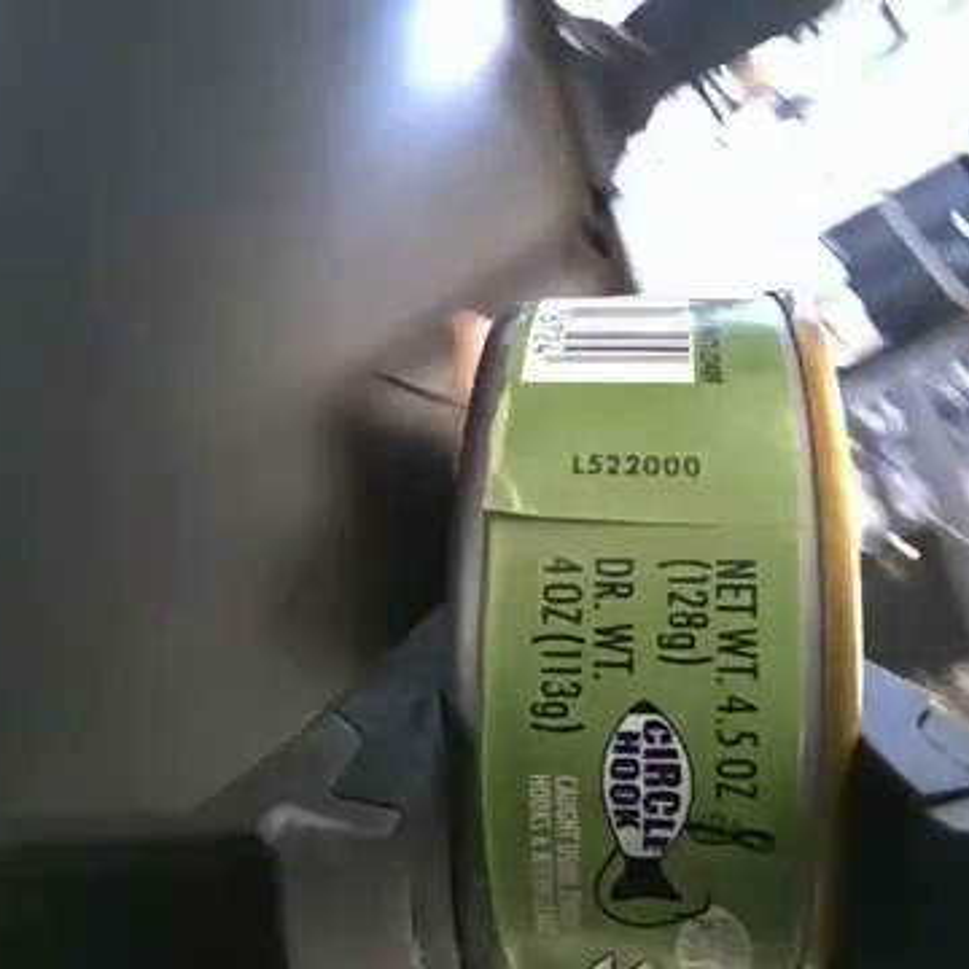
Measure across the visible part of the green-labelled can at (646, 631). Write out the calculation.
Physical size: about 3.4 cm
Endpoints: (456, 631), (859, 631)
Size in the image = 859 - 456 = 403 px
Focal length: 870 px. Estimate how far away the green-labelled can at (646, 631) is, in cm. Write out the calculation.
Depth = focal length * physical size / size in the image = 870 * 3.4 / 403 = 7.3 cm
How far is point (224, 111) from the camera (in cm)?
33.6
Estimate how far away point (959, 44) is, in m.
3.124
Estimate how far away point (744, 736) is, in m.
0.070
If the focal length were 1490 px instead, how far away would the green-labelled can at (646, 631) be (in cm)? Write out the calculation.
Depth = focal length * physical size / size in the image = 1490 * 3.4 / 403 = 12.6 cm
